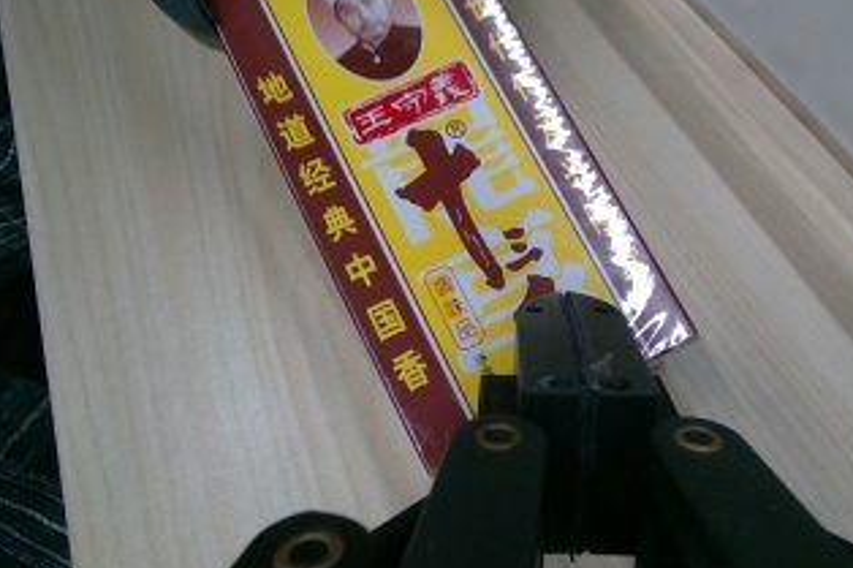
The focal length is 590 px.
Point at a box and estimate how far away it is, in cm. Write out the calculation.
Position in the image: (460, 205)
Endpoints: (310, 225), (558, 101)
Size in the image = sqrt((558 - 310)^2 + (225 - 101)^2) = 277 px
Real size: about 5.6 cm
Distance from the camera = focal length * real size / size in the image = 590 * 5.6 / 277 = 11.9 cm
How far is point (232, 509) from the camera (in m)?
0.130
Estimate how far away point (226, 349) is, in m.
0.148
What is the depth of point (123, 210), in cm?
17.0
